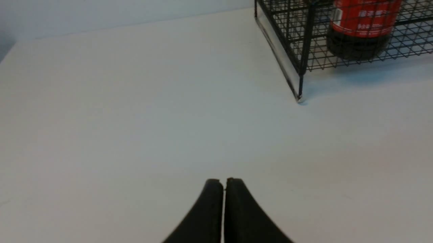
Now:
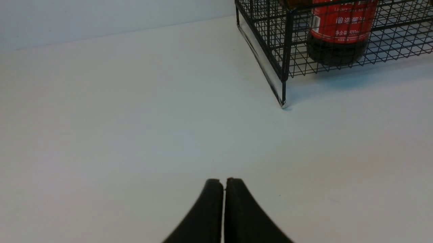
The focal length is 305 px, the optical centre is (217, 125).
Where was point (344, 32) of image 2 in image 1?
[366, 26]
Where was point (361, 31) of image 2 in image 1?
[384, 25]
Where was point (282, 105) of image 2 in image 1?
[298, 99]
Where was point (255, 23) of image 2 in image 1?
[274, 16]
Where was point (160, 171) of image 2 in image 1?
[174, 162]
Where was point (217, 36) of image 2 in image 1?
[233, 28]
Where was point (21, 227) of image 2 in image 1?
[38, 212]
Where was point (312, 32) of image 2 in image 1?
[333, 25]
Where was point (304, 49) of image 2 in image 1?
[324, 42]
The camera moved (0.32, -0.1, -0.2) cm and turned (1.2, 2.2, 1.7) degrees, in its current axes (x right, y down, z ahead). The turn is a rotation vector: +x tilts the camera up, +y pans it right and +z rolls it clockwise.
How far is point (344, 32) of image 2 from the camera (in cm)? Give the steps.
Same point in image 1: (366, 26)
Lens distortion: small
Without the rotation = (366, 26) rotated by (-1.2, -2.2, -1.7) degrees = (348, 31)
Disparity in x = 348 − 344 = 4 px, too small to triangulate
Depth ≈ 33.2 cm
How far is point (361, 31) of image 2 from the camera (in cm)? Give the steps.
Same point in image 1: (384, 25)
Lens distortion: small
Without the rotation = (384, 25) rotated by (-1.2, -2.2, -1.7) degrees = (365, 29)
Disparity in x = 365 − 361 = 4 px, too small to triangulate
Depth ≈ 33.2 cm
